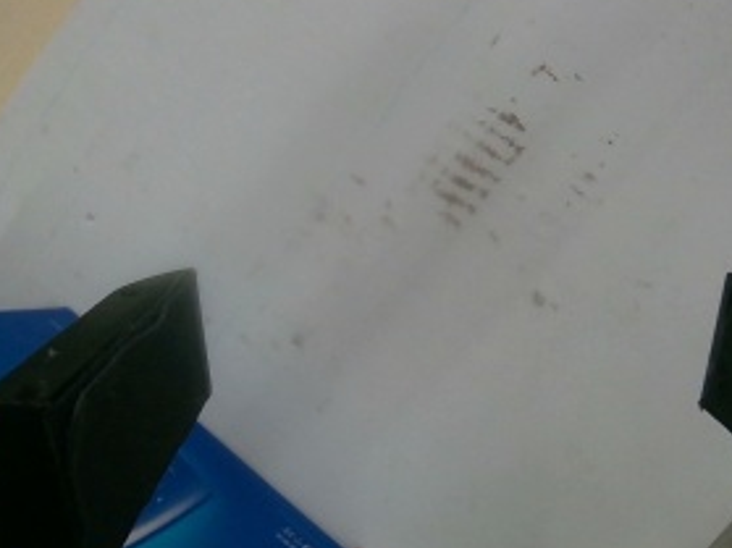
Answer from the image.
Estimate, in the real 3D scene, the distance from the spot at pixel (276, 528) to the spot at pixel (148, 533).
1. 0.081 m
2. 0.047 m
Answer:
1.
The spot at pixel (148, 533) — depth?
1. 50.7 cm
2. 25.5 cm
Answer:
2.
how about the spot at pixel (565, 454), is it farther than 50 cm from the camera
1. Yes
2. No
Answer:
2.
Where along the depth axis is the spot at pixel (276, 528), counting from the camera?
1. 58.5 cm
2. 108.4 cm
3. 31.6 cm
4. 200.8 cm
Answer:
3.
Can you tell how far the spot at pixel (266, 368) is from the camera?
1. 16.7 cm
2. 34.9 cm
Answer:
2.
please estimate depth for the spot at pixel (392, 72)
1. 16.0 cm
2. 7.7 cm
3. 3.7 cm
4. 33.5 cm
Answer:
4.
